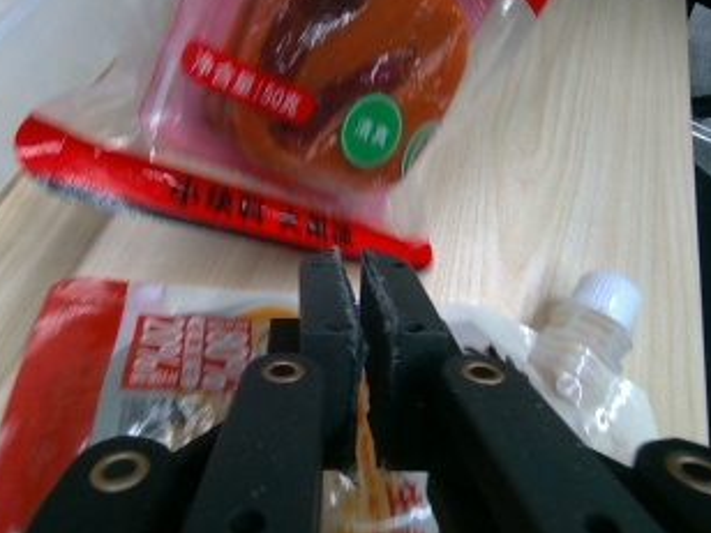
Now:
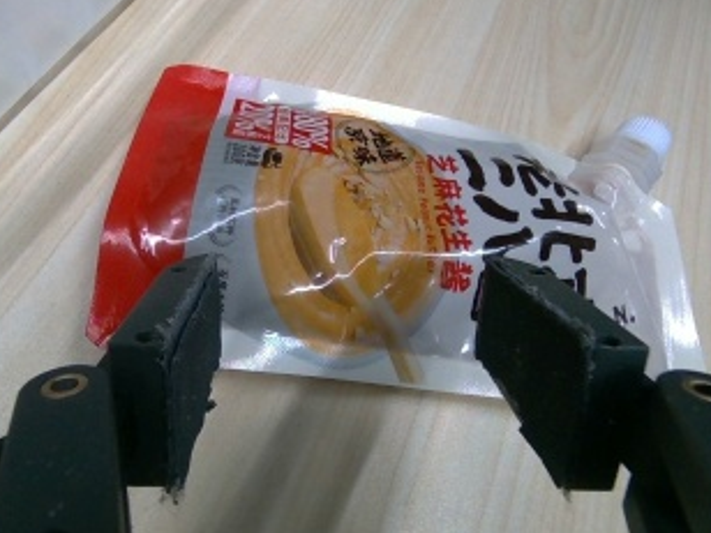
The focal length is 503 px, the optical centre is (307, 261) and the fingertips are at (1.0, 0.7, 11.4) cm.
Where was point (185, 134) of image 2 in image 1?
[71, 396]
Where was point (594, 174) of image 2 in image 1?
[556, 358]
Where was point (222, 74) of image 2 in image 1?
[120, 285]
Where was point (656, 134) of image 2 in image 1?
[620, 301]
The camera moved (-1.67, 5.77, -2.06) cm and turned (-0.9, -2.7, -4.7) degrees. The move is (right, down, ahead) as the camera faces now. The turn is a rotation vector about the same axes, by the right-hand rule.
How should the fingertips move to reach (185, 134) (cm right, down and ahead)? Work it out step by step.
In image 1: (71, 396)
Lens distortion: small
With the camera's turn undone = (71, 396) rotated by (0.9, 2.7, 4.7) degrees = (91, 367)
Parallax in y = 367 - 134 = 233 px
Pixels from centre = 367 - 261 = 106 px
Depth = (focal length × move down - pixels from centre × move ahead) / parallax = (503 × 5.77 - 106 × (-2.06)) / 233 = (2902.31 - (-218.36)) / 233 = 3120.67 / 233 = 13.4 cm
Right of the camera = (x - centre x) × depth / focal length = (185 - 307) × 13.4 / 503 = -3.3 cm
Down from the camera = (y - centre y) × depth / focal length = (134 - 261) × 13.4 / 503 = -3.4 cm
Offset = (right, down, depth) - fingertips = (-3.3, -3.4, 13.4) - (1.0, 0.7, 11.4) = (-4.3, -4.1, 2.0) cm
Between the fingers? no
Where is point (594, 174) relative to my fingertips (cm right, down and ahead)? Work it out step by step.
In image 1: (556, 358)
Lens distortion: small
With the camera's turn undone = (556, 358) rotated by (0.9, 2.7, 4.7) degrees = (577, 374)
Parallax in y = 374 - 174 = 200 px
Pixels from centre = 374 - 261 = 113 px
Depth = (focal length × move down - pixels from centre × move ahead) / parallax = (503 × 5.77 - 113 × (-2.06)) / 200 = (2902.31 - (-232.78)) / 200 = 3135.09 / 200 = 15.7 cm
Right of the camera = (x - centre x) × depth / focal length = (594 - 307) × 15.7 / 503 = 9.0 cm
Down from the camera = (y - centre y) × depth / focal length = (174 - 261) × 15.7 / 503 = -2.7 cm
Offset = (right, down, depth) - fingertips = (9.0, -2.7, 15.7) - (1.0, 0.7, 11.4) = (8.0, -3.4, 4.3) cm
Between the fingers? no
